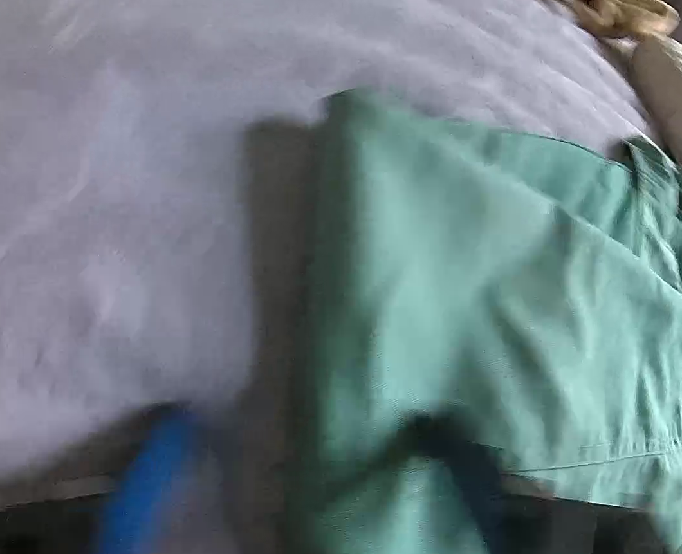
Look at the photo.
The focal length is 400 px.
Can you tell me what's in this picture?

A folded green piece of clothing lies on a soft greyish-lilac fabric surface, with blurry dark and blue gripper parts along the bottom edge.

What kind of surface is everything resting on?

It's a soft, greyish-lilac fabric surface that looks like a bed.

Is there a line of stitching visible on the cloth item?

Yes, near the bottom right.

Depth of pixel [273, 71] from the viewer? I need it in cm.

About 13.8 cm.

Which sits closer to the camera, the lilac bed sheet located at [16, 186] or the large green garment located at [531, 276], in this frame?

The lilac bed sheet.

